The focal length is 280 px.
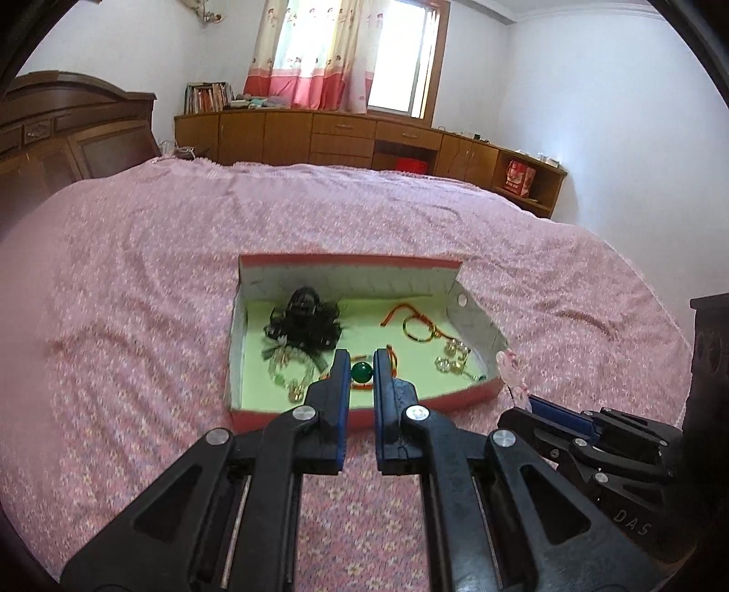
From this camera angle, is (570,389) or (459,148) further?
(459,148)

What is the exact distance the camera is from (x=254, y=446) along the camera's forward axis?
67 mm

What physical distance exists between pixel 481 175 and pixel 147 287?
245.0 centimetres

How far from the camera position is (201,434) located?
0.188m

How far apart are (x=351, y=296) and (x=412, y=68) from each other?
9.263 feet

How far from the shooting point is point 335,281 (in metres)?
0.321

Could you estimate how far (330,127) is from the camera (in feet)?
6.279

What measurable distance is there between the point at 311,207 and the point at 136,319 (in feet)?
1.361

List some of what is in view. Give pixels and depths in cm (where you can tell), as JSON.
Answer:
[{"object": "clear bead bracelet", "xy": [292, 369]}, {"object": "pink flowered bedspread", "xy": [137, 273], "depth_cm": 33.8}, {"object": "black hair clip", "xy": [304, 319], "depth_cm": 28.7}, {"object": "green bead", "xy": [362, 372], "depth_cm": 11.8}, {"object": "red box", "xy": [363, 418], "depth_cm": 21.3}, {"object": "multicoloured cord bracelet", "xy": [417, 329]}]

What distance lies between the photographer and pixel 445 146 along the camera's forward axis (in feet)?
6.976

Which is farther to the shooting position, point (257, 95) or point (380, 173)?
point (257, 95)

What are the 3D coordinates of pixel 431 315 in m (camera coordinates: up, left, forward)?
(-0.034, -0.097, 0.372)

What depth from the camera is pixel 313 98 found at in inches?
77.04

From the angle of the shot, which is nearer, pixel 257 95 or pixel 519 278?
pixel 519 278

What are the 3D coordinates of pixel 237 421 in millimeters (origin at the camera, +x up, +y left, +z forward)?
(-100, 94, 182)

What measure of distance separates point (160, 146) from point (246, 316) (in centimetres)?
173.5

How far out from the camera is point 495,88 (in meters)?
2.193

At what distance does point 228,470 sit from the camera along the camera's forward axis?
0.057 metres
